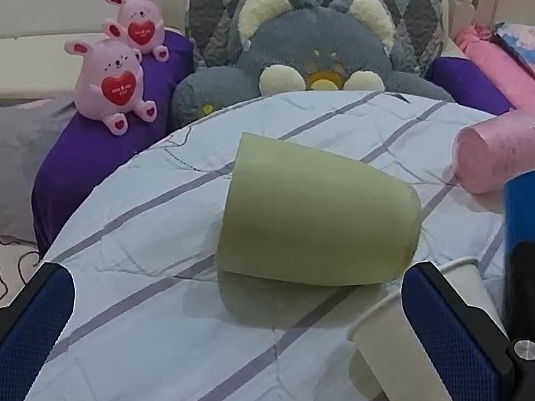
For the green cup located at (x=309, y=217), the width is 7.0 cm.
In this photo, of the white paper cup located at (x=385, y=339) and the pink cup located at (x=496, y=150), the one closer to the camera is the white paper cup.
Going straight from the pink cup located at (x=496, y=150) to the white paper cup located at (x=385, y=339) covers 19.4 cm.
